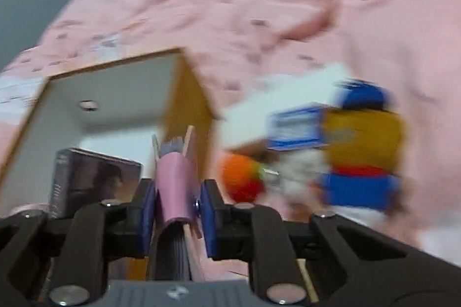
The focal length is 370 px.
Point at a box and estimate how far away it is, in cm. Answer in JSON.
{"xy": [109, 107], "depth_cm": 53.8}
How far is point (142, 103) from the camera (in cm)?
51.7
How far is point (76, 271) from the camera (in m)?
0.06
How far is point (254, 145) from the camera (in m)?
0.41
